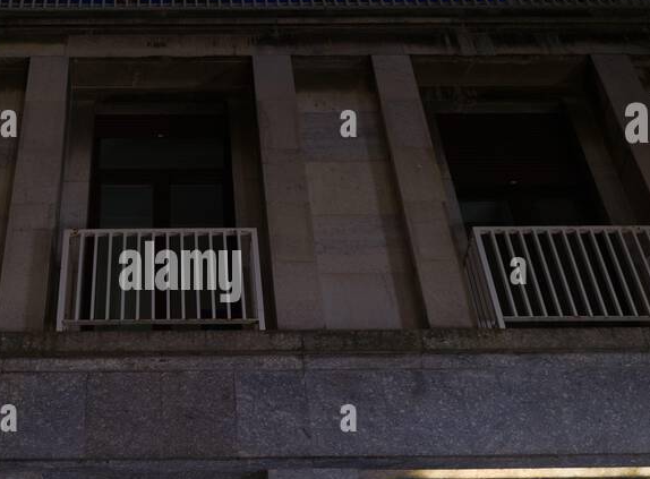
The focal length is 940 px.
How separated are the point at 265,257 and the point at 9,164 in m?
2.47

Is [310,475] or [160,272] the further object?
[160,272]

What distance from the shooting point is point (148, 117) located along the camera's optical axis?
32.0 feet

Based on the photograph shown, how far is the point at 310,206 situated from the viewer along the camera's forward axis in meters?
8.30

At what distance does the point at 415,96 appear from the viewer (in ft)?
30.5

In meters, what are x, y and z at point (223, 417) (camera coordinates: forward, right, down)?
(6.42, -0.70, 1.23)

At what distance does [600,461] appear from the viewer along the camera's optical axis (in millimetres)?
6669

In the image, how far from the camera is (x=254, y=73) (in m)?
9.34

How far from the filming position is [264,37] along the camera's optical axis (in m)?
9.70

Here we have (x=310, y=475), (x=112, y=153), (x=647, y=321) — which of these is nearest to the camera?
(x=310, y=475)

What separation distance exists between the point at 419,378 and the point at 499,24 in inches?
187

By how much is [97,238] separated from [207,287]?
123 centimetres

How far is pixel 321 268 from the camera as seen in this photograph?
25.9 feet

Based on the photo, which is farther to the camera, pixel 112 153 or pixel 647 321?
pixel 112 153

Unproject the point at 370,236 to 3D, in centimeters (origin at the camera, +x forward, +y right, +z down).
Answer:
(821, 37, -2)

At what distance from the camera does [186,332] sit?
707 cm

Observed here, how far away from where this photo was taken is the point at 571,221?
946 cm

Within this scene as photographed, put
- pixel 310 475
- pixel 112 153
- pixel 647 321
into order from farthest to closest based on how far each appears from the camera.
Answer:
pixel 112 153 → pixel 647 321 → pixel 310 475

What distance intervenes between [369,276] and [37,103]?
3513 mm

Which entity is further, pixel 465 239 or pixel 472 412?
pixel 465 239

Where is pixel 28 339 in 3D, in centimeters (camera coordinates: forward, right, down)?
(654, -214, 71)

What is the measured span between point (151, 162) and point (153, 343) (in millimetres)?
3140

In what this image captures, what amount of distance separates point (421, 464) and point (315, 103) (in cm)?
419
